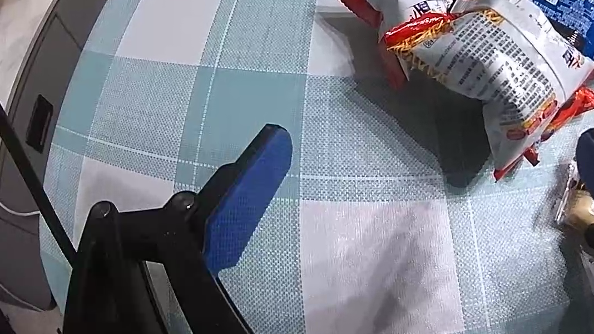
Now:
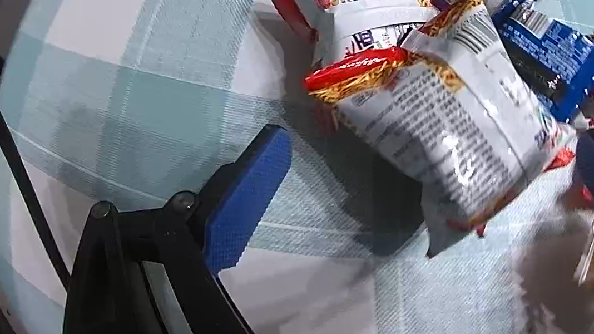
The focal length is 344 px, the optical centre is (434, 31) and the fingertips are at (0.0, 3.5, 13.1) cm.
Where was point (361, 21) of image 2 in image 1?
out of view
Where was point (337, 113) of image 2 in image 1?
[411, 59]
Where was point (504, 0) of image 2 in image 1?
out of view
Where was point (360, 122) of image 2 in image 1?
[431, 60]
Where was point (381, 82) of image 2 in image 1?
[442, 33]
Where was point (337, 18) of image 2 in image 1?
out of view
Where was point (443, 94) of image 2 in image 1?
[491, 27]
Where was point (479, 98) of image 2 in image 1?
[516, 27]
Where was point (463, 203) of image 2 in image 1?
[518, 105]
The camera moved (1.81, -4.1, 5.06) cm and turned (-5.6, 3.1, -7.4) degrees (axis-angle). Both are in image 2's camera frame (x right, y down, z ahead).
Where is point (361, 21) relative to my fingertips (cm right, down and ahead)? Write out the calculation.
Match in image 1: out of view, so can't triangulate
Depth by eye ≈ 16.8 cm
Right of the camera = (x − centre x) × depth ÷ focal length = (361 − 434) × 16.8 ÷ 344 = -3.6 cm
Down from the camera = (y − centre y) × depth ÷ focal length = (21 − 31) × 16.8 ÷ 344 = -0.5 cm
From the fingertips = (right, down, depth) − fingertips = (-3.6, -0.5, 16.8) − (0.0, 3.5, 13.1) = (-3.6, -4.0, 3.7) cm
Between the fingers? no
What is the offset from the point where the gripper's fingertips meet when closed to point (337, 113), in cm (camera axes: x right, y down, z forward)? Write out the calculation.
Match in image 1: (411, 59)
Lens distortion: small
Without the rotation = (411, 59) rotated by (5.6, -3.1, 7.4) degrees = (391, 21)
Parallax in y = 21 − 113 = -92 px
Pixels from centre = 21 − 31 = -10 px
Depth = (focal length × move down − pixels from centre × move ahead) ÷ parallax = (344 × (-4.1) − (-10) × 5.06) ÷ (-92) = (-1410.4 − (-50.6)) ÷ (-92) = -1359.8 ÷ (-92) = 14.8 cm
Right of the camera ≈ -4.4 cm
Down from the camera ≈ 3.7 cm
From the fingertips = (right, down, depth) − fingertips = (-4.4, 3.7, 14.8) − (0.0, 3.5, 13.1) = (-4.4, 0.2, 1.7) cm
Between the fingers? no
